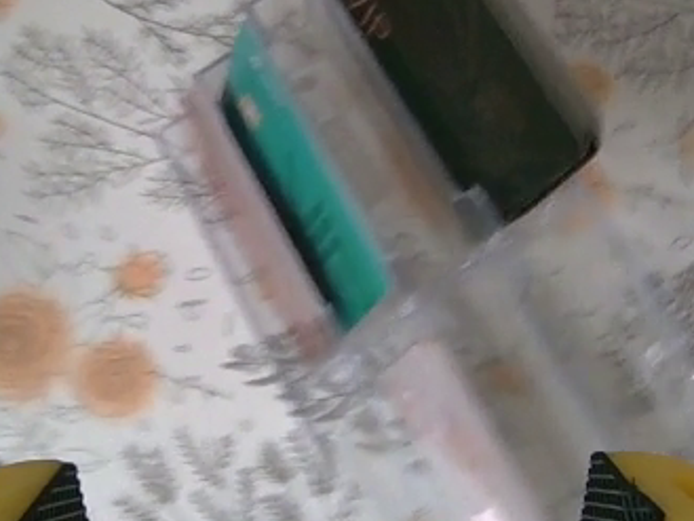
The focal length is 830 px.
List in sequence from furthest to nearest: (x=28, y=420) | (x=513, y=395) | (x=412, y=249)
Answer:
(x=28, y=420) → (x=513, y=395) → (x=412, y=249)

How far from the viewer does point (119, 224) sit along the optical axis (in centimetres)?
31.2

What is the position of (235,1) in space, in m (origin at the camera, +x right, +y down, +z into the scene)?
(-0.045, -0.103, 0.319)

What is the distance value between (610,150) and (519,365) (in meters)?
0.082

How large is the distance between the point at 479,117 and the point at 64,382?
18.8cm

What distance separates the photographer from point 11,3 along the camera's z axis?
13.11 inches

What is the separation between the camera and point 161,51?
0.321 m

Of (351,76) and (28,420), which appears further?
(28,420)

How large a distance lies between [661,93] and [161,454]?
21.9 centimetres

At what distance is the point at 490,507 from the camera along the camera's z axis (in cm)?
28.0

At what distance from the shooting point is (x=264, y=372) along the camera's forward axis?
297mm

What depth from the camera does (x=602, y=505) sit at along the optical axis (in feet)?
0.303

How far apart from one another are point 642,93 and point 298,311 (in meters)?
0.146

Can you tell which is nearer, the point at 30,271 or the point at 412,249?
the point at 412,249

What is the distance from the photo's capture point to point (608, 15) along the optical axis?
29.9cm

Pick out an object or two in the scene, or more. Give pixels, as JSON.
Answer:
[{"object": "clear plastic box", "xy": [486, 372]}]

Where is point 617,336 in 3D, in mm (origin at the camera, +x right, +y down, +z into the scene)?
(91, 25, 283)

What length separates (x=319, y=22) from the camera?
0.239 meters
